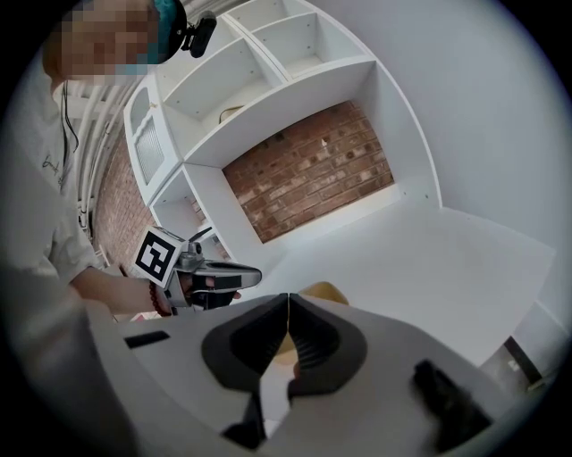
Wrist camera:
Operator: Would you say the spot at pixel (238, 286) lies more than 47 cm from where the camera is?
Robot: No.
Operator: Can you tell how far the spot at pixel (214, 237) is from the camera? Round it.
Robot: Approx. 73 cm.
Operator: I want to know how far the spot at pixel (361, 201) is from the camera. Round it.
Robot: Approx. 55 cm.
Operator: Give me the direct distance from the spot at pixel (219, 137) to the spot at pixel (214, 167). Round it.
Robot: Approx. 21 cm.
